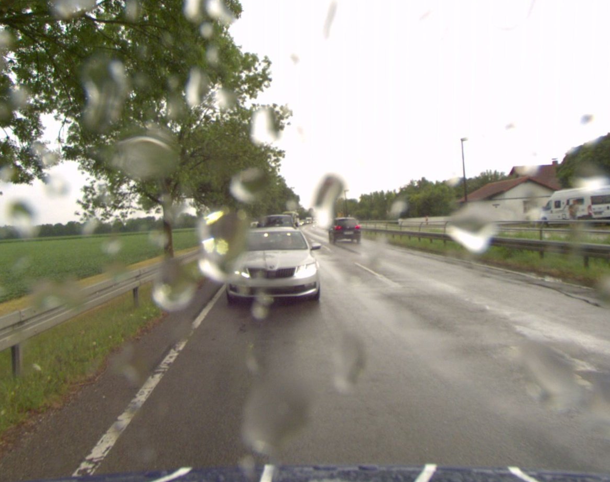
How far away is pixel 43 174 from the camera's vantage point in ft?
34.0

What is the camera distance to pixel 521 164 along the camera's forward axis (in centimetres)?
6397

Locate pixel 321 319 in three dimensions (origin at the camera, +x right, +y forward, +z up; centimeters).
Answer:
(21, 803, -130)

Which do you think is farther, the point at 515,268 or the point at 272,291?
the point at 515,268

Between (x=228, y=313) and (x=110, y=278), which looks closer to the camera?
(x=228, y=313)

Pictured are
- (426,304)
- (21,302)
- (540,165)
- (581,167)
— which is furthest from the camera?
(540,165)

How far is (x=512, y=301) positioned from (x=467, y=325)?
2.51m

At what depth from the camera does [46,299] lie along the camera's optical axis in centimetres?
1785

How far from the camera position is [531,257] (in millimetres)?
15422

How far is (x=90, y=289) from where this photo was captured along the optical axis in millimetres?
19861

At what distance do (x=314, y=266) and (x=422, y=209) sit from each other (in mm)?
58347

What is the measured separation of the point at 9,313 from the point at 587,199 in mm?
32460

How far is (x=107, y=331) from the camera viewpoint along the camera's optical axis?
724cm

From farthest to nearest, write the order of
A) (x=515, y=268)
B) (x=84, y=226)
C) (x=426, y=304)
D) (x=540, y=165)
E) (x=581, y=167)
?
(x=540, y=165) → (x=581, y=167) → (x=84, y=226) → (x=515, y=268) → (x=426, y=304)

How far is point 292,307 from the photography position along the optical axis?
837 centimetres

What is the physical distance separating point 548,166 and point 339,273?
192ft

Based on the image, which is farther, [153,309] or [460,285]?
[460,285]

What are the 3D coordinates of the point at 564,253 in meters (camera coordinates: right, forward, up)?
(6.43, 12.60, -0.30)

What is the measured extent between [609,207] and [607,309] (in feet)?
79.4

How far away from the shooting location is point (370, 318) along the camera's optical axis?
26.7ft

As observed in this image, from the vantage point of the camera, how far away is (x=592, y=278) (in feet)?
37.5

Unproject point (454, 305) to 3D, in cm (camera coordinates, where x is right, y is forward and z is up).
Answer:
(264, 893, -116)

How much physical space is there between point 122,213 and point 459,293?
78.9 feet
